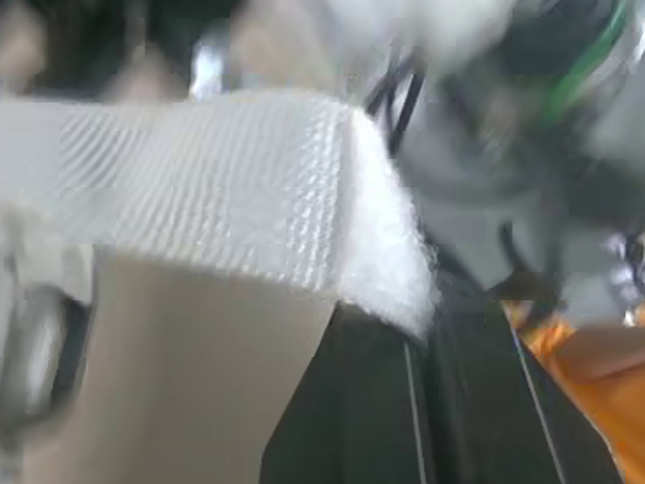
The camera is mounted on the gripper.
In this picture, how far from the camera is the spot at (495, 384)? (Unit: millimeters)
65 mm
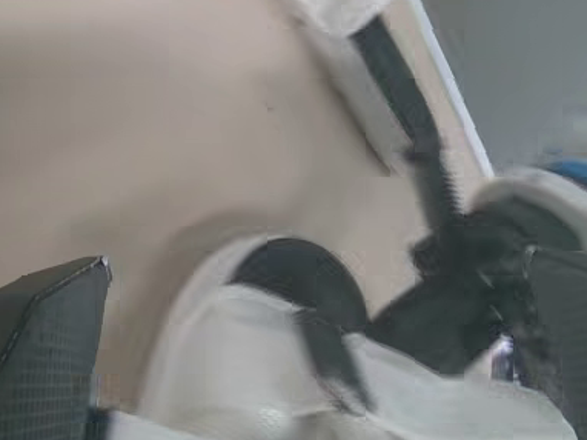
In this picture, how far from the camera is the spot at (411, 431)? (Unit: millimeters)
144 mm
